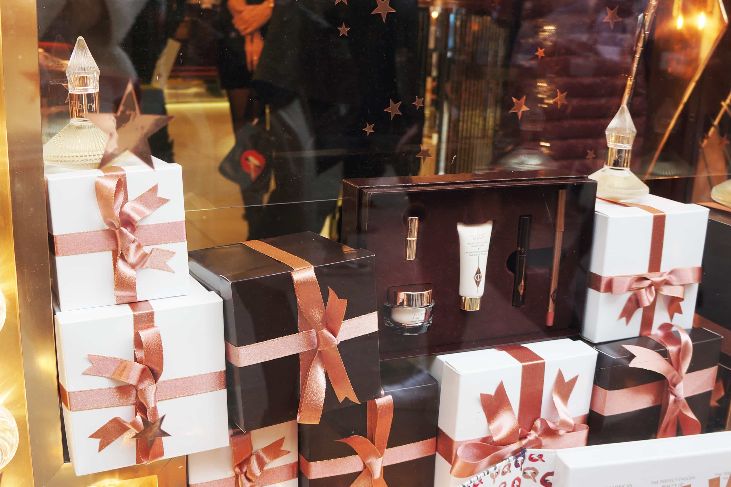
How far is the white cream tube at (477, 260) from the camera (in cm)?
87.0
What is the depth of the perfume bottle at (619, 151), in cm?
96.6
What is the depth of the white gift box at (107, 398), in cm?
72.3
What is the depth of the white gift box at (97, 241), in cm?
71.4
